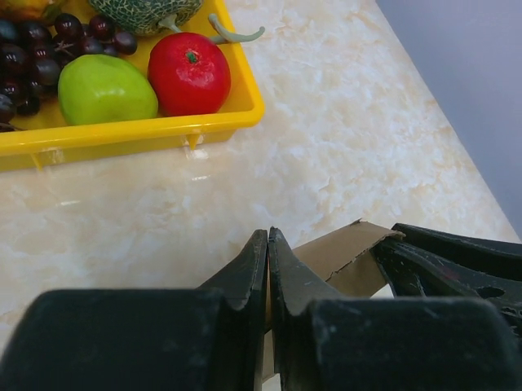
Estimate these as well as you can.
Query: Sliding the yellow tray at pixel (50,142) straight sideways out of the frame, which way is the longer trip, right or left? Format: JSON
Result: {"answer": "right"}
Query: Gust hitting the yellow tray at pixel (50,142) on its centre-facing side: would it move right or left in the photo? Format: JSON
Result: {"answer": "left"}
